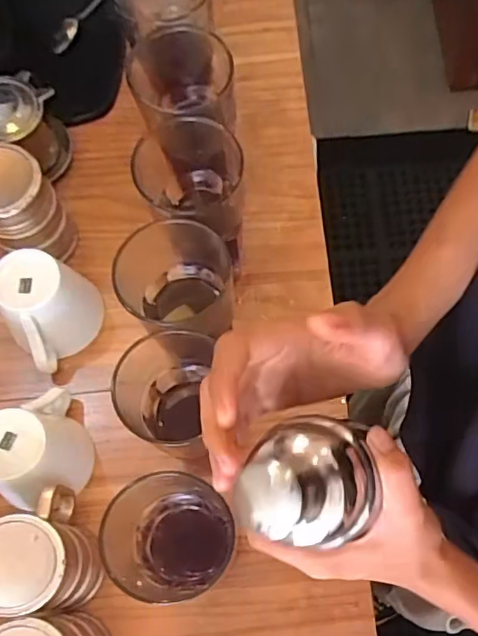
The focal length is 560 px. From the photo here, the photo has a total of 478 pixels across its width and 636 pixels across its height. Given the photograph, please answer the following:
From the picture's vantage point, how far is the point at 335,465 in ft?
1.005

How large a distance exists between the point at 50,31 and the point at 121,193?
0.242 meters

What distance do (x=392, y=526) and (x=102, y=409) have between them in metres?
0.314

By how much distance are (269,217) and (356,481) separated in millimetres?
363

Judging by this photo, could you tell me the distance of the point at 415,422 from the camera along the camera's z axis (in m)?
0.473

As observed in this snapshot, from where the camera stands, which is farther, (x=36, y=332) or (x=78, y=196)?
(x=78, y=196)

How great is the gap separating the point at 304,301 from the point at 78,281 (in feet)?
0.706

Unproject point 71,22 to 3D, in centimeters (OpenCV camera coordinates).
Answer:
(-17.1, -29.9, 73.6)

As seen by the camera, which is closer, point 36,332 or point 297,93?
point 36,332

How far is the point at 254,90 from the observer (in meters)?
0.684

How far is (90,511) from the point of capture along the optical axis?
49.2 centimetres

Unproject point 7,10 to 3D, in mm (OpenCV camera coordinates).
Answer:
(-244, -314, 758)

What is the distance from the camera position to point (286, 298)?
1.871ft

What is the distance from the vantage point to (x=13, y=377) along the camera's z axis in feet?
1.844

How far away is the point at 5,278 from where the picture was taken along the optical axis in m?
0.527

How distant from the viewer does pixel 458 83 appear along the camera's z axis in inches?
74.46

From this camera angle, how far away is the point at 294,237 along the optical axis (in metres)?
0.604

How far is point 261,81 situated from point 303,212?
0.544 ft

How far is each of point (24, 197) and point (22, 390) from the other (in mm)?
170

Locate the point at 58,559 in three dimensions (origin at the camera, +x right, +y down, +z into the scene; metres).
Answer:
(-0.132, 0.180, 0.396)
